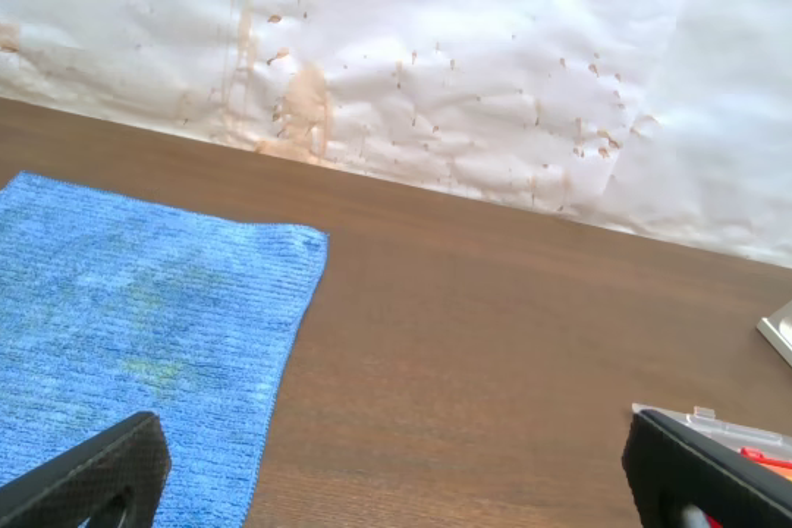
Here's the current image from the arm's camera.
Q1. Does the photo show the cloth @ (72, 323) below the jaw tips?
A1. No.

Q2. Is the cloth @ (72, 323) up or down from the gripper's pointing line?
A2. Down.

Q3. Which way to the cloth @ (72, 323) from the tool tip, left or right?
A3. Left.

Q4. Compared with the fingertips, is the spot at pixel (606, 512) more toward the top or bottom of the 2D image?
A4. Bottom.

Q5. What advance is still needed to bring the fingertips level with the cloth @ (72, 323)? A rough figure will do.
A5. 176 millimetres.

